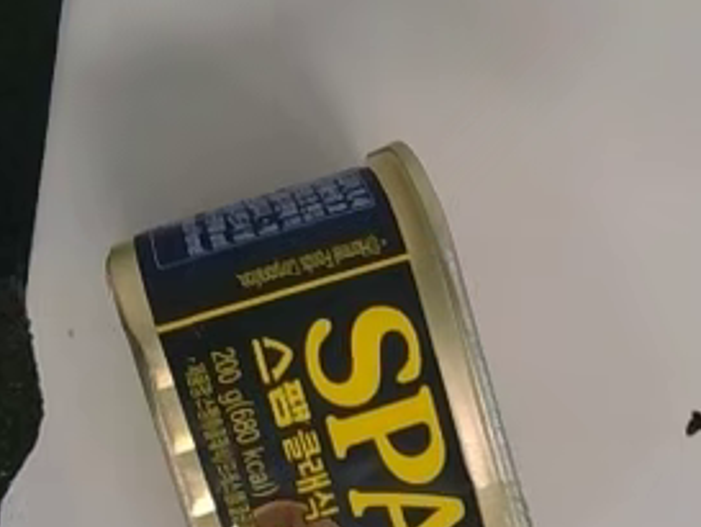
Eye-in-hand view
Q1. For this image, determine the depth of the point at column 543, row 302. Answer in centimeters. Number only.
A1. 20.7

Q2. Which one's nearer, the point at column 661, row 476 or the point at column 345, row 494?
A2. point at column 345, row 494

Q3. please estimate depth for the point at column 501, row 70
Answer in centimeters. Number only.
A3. 20.3

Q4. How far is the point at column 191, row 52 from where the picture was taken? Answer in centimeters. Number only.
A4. 19.0

